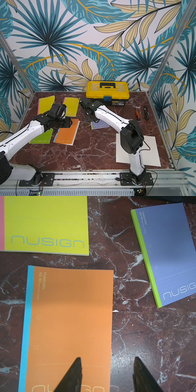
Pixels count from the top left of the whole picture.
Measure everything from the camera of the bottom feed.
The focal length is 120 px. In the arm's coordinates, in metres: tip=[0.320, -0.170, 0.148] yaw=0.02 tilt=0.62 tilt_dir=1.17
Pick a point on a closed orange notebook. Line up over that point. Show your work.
Closed orange notebook: pixel (67, 318)
Spot straight below the gripper: (89, 333)
Gap right in the picture ≈ -0.037 m
Gap up in the picture ≈ 0.023 m
Picture right, in the arm's axes = (cos(yaw), sin(yaw)) = (cos(0.02), sin(0.02)) = (1.000, 0.020)
Picture up, in the arm's axes = (-sin(yaw), cos(yaw)) = (-0.020, 1.000)
Move = gap right * picture right + gap up * picture up = -0.037 * (1.000, 0.020) + 0.023 * (-0.020, 1.000) = (-0.037, 0.022) m
Target = tip + move = (0.320, -0.170) + (-0.037, 0.022) = (0.283, -0.148) m
Distance to move = sqrt((-0.037)^2 + 0.022^2) = 0.043 m
Lined up to begin with (within 0.02 m)? 0.043 >= 0.02, so no
